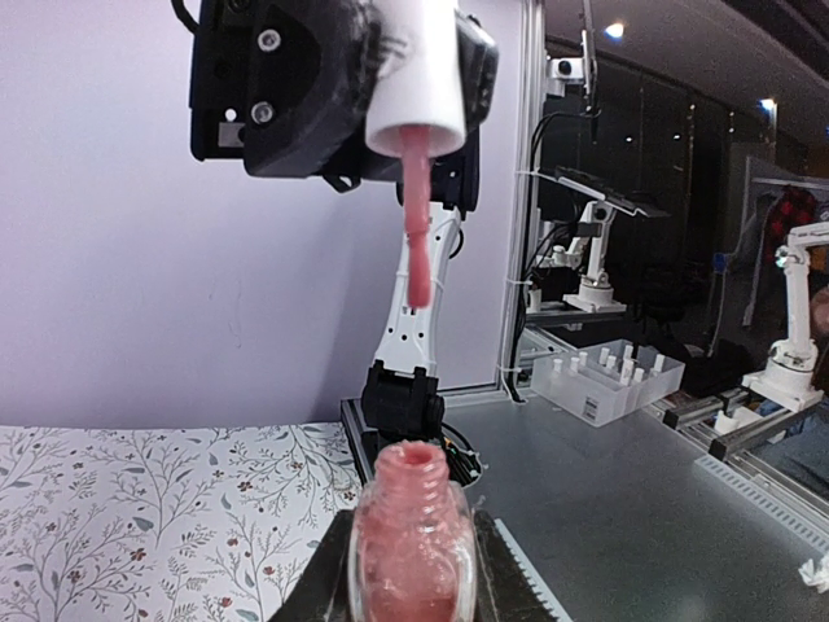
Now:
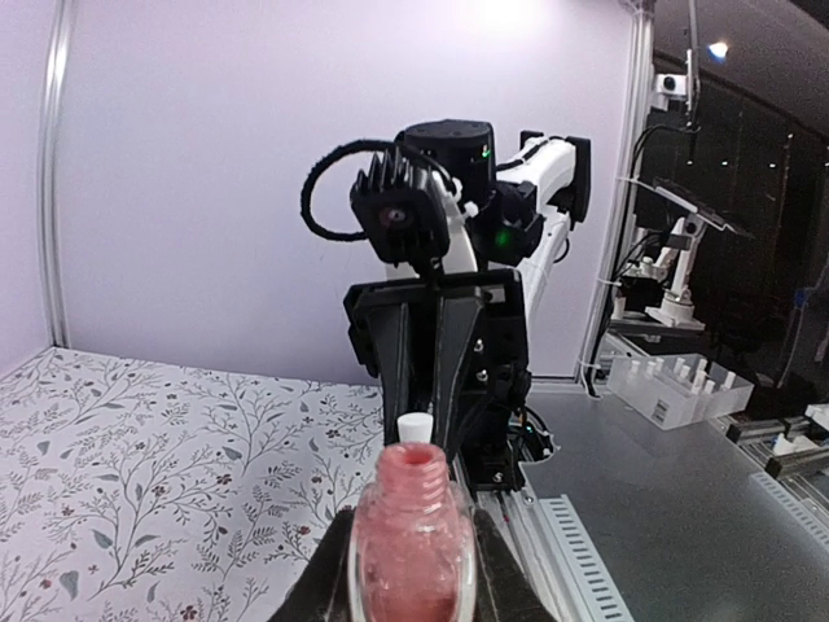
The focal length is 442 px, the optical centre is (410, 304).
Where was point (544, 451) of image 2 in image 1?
[471, 473]
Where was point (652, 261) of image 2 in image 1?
[564, 249]
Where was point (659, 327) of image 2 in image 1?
[580, 314]
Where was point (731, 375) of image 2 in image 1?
[659, 357]
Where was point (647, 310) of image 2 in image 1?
[564, 298]
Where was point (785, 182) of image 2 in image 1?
[691, 151]
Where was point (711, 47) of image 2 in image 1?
[608, 29]
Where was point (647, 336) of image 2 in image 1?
[568, 325]
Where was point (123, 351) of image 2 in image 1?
[23, 420]
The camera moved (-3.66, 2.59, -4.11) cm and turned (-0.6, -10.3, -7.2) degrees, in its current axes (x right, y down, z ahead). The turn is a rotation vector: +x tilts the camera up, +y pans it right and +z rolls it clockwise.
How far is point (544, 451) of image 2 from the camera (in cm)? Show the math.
Same point in image 1: (471, 473)
Lens distortion: too large to triangulate
Depth ≈ 55.5 cm
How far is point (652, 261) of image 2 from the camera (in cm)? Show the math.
Same point in image 1: (564, 249)
Lens distortion: too large to triangulate
Depth ≈ 115.0 cm
